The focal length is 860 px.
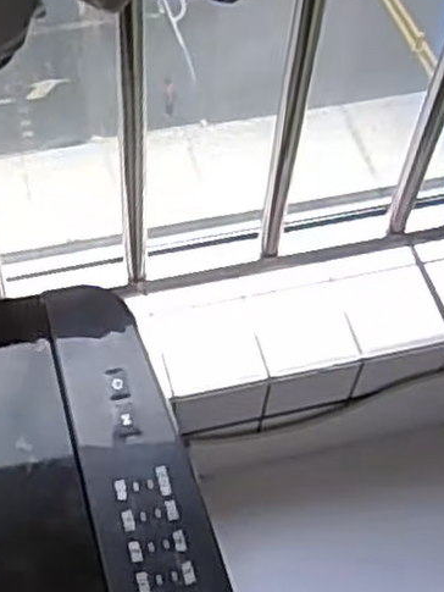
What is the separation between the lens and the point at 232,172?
3.378 feet

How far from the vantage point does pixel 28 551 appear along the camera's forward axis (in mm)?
481

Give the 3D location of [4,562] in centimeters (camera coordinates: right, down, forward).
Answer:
(-12.3, 15.0, 47.6)

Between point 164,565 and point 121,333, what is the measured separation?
0.15 m

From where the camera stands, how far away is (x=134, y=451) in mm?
522

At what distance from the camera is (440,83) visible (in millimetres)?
694

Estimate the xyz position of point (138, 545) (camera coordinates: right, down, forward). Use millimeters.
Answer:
(-48, 144, 492)

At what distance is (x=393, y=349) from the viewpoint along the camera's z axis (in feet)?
2.90

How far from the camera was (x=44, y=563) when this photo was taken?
0.48 metres

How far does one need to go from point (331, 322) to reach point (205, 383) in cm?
15.0

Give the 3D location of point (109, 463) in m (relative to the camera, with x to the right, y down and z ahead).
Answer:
(-0.069, 0.101, 0.516)

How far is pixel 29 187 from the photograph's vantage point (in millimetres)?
952

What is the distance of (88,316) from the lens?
0.57m

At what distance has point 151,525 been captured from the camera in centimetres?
49.8

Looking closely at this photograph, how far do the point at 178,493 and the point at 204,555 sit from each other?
0.130 feet
